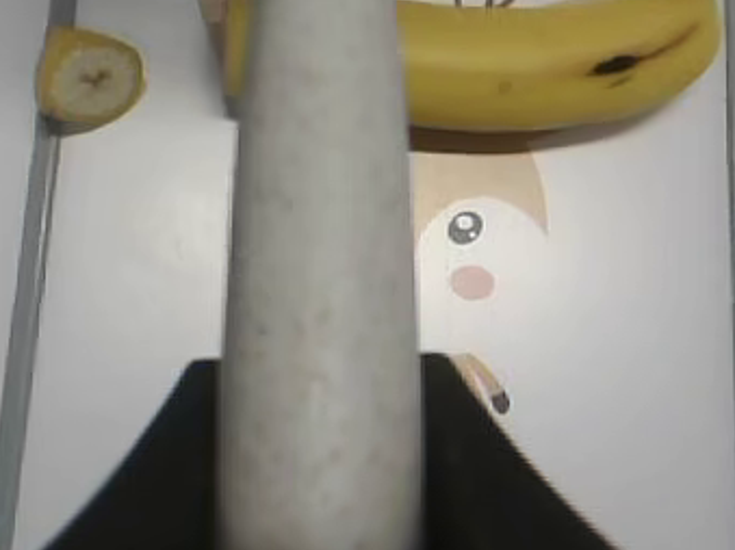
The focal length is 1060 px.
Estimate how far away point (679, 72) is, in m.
0.319
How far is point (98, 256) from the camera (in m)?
0.323
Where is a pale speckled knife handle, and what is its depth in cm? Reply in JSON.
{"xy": [319, 490], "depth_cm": 8.8}
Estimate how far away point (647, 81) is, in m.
0.315
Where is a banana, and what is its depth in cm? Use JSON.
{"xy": [89, 68], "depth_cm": 31.0}
